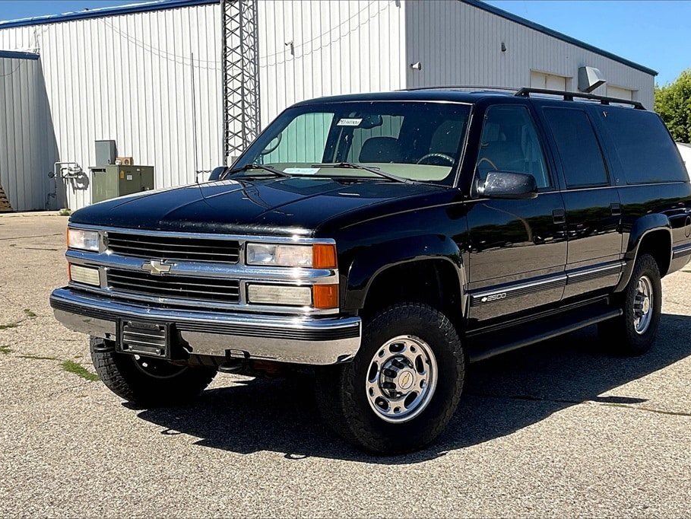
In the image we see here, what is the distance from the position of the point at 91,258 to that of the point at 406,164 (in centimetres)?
195

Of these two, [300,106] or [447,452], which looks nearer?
[447,452]

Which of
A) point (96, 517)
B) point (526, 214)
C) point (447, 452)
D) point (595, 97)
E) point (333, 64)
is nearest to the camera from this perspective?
point (96, 517)

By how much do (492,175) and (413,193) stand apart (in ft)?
1.94

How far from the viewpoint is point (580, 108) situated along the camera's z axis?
686cm

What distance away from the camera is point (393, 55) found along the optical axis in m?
21.8

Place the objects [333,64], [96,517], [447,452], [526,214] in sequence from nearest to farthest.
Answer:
[96,517], [447,452], [526,214], [333,64]

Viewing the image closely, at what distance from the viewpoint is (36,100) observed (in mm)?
28196

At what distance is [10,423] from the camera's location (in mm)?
5348

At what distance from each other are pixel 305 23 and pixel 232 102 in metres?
2.96

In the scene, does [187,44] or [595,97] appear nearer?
[595,97]

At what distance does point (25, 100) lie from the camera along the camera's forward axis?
28.0 metres

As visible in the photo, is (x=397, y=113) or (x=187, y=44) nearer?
(x=397, y=113)

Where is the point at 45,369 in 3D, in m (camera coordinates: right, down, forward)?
(-2.19, 0.80, 6.68)

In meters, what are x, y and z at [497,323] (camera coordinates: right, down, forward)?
(0.94, 0.40, 5.64)

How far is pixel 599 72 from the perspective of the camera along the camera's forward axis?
32472 millimetres

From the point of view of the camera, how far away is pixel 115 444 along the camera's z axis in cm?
494

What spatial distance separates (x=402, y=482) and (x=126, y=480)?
52.0 inches

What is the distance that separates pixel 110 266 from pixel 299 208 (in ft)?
3.63

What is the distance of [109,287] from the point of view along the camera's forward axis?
194 inches

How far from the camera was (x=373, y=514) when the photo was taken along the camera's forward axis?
395 cm

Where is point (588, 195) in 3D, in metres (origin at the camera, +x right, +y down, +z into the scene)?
(1.73, -0.45, 6.47)

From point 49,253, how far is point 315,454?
11.2 m
